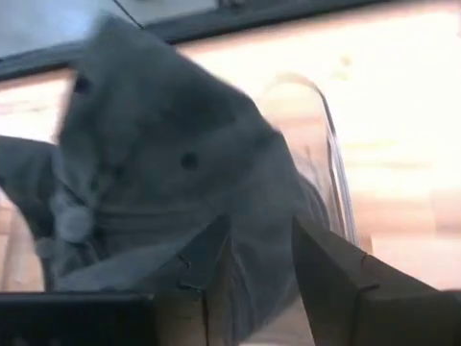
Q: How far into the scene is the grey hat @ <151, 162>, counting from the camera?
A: 19.7 centimetres
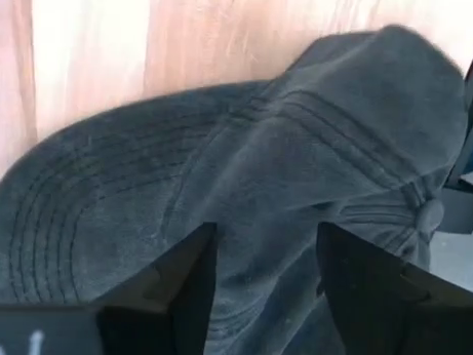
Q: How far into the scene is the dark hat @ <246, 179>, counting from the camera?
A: 13.4 centimetres
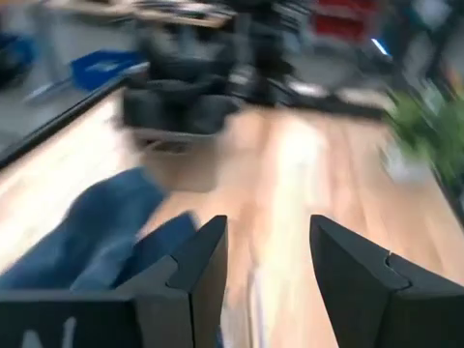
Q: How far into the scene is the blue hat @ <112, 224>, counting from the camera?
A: 24.0 centimetres
